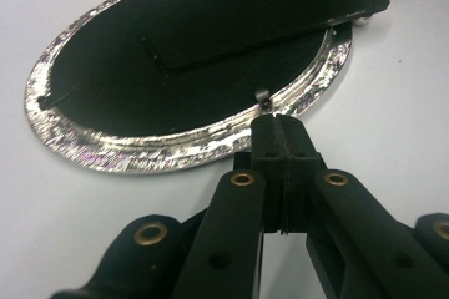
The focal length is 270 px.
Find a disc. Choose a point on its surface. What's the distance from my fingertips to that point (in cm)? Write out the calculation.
Where the fingertips would meet: pixel (268, 137), depth ≈ 10.8 cm
Disc: pixel (132, 116), depth ≈ 12.1 cm
Forward = object depth - fingertip depth = 12.1 - 10.8 = 1.3 cm
Right of the fingertips ≈ -6.0 cm
Down from the fingertips ≈ -1.0 cm
Straight-line distance = √(forward² + right² + down²) = √(1.3² + (-6.0)² + (-1.0)²) = 6.2 cm
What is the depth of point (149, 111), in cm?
12.2
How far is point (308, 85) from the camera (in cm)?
13.4
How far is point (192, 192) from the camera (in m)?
0.114
